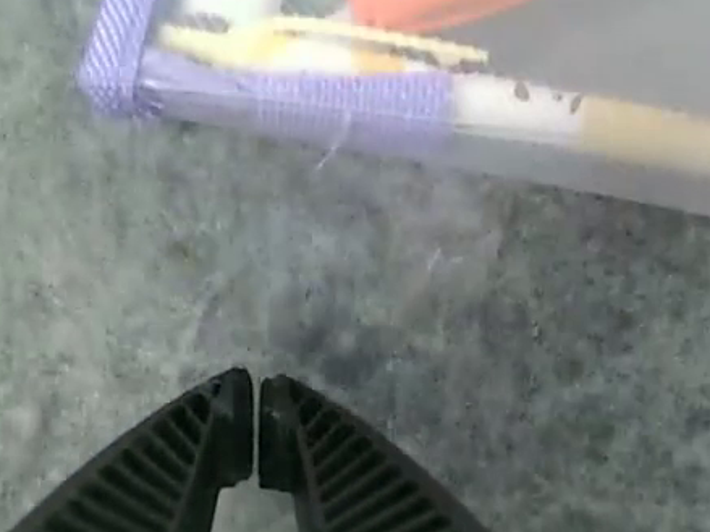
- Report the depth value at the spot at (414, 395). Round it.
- 0.14 m
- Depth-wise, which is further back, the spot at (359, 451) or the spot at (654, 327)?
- the spot at (654, 327)
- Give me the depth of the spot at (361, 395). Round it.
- 0.14 m
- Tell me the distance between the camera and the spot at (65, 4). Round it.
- 0.16 m
